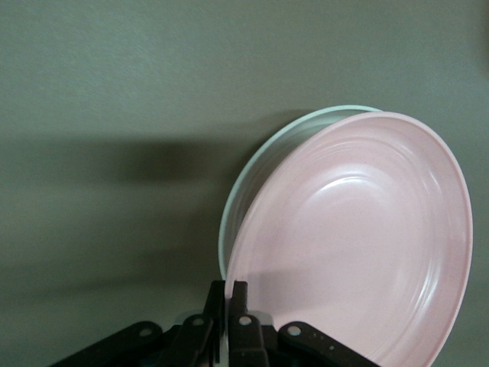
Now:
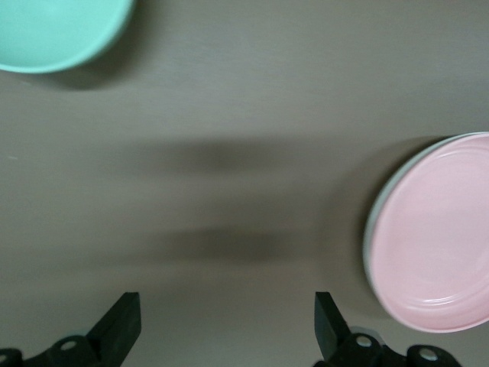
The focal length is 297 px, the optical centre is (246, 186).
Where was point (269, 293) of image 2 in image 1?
[104, 306]
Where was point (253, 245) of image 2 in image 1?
[74, 239]
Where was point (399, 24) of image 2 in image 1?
out of view
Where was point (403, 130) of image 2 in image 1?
[281, 92]
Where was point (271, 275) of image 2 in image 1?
[106, 281]
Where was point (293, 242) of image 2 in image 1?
[137, 235]
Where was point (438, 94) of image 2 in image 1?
[322, 52]
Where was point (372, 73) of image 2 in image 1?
[240, 10]
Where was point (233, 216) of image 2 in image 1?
[38, 196]
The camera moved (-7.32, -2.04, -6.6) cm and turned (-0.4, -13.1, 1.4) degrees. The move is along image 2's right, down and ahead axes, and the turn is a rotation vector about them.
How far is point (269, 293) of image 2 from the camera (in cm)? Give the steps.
Same point in image 1: (104, 306)
Lens distortion: small
With the camera's turn undone = (104, 306) rotated by (0.4, 13.1, -1.4) degrees = (183, 297)
Shift in x = 183 - 269 = -86 px
Pixels from centre = 183 - 246 = -63 px
Depth = (focal length * move right - pixels from centre * move ahead) / shift = (297 * (-7.32) - (-63) * (-6.6)) / (-86) = (-2174.04 - 415.8) / (-86) = -2589.84 / (-86) = 30.1 cm
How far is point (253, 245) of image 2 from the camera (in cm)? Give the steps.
Same point in image 1: (74, 239)
Lens distortion: small
With the camera's turn undone = (74, 239) rotated by (0.4, 13.1, -1.4) degrees = (157, 235)
Shift in x = 157 - 253 = -96 px
Pixels from centre = 157 - 246 = -89 px
Depth = (focal length * move right - pixels from centre * move ahead) / shift = (297 * (-7.32) - (-89) * (-6.6)) / (-96) = (-2174.04 - 587.4) / (-96) = -2761.44 / (-96) = 28.8 cm
